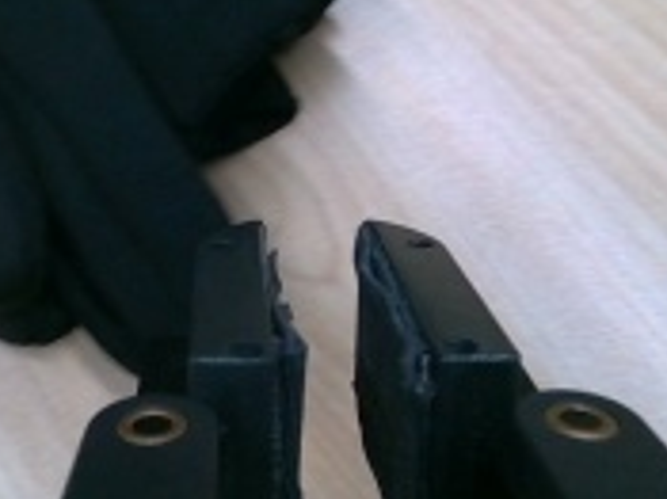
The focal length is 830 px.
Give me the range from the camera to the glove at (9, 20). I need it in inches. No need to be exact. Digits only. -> 6
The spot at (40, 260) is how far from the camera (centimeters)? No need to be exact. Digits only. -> 13
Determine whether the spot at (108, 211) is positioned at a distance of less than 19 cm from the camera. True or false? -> true
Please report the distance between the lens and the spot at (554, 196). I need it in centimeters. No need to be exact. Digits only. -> 16
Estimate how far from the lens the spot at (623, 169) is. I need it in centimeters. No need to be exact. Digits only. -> 17
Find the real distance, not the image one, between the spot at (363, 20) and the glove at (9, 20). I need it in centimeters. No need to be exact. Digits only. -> 7
